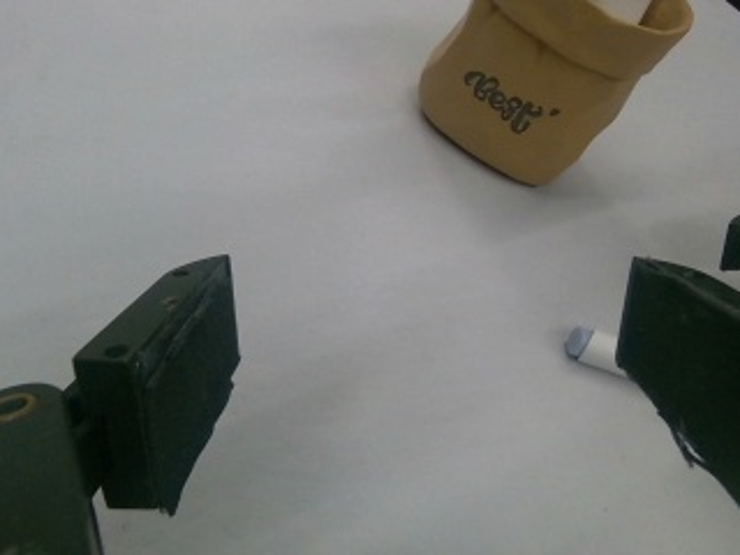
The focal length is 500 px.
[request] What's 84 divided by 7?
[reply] 84 divided by 7 is 12.
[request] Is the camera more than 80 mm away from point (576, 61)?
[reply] yes
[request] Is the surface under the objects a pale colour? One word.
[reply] Yes
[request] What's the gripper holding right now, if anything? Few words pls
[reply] nothing, jaws are open
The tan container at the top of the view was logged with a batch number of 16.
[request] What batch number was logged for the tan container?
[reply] The logged batch number is 16.
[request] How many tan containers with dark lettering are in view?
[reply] There is one tan container with dark lettering.
